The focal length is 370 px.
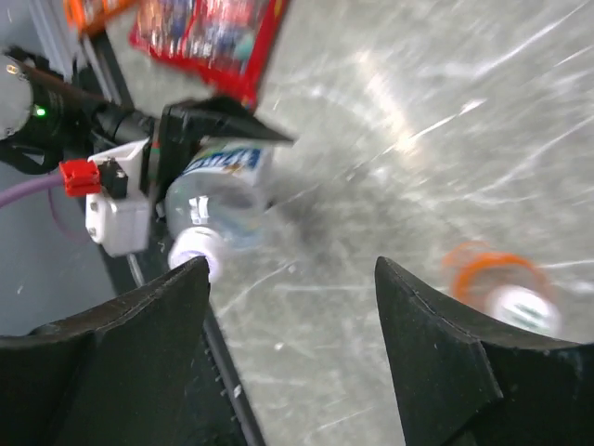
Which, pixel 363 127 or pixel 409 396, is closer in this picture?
pixel 409 396

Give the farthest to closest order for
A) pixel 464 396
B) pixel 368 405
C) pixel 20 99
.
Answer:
pixel 368 405 → pixel 20 99 → pixel 464 396

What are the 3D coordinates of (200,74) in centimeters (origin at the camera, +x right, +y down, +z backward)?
(-14.1, -19.9, -49.4)

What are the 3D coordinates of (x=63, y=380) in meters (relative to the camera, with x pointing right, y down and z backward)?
(-0.041, 0.027, -0.061)

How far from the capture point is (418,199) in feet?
1.446

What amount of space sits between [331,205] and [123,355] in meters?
0.402

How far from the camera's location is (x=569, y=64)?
15.56 inches

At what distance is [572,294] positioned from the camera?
1.289ft

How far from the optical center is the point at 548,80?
1.315 feet

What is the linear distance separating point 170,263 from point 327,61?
363mm

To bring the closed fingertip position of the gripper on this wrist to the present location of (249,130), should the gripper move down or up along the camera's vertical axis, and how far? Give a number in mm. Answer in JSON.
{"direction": "up", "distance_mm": 95}

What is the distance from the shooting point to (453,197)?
0.429 meters

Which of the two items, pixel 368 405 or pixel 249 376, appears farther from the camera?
pixel 249 376

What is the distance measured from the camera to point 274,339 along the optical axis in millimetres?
494

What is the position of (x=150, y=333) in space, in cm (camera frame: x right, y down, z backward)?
(-4.0, 2.9, -9.4)

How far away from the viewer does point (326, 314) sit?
47.3 cm

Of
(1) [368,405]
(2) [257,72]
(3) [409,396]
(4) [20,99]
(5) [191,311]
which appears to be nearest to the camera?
(3) [409,396]

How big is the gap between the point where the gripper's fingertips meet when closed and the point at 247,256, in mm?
366

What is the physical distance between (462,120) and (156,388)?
1.416 ft

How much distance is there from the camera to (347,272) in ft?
1.527

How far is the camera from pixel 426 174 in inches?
17.26

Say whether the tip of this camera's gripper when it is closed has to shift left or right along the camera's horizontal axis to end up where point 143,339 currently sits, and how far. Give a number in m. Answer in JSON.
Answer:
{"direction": "left", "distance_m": 0.035}

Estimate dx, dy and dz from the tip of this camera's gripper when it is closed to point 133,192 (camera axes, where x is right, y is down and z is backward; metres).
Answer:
(-0.107, -0.037, -0.090)

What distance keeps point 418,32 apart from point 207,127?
1.023 feet

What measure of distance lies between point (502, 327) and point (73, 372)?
0.280ft

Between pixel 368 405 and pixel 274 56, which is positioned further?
pixel 274 56

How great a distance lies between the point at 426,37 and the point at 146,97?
1.351 feet
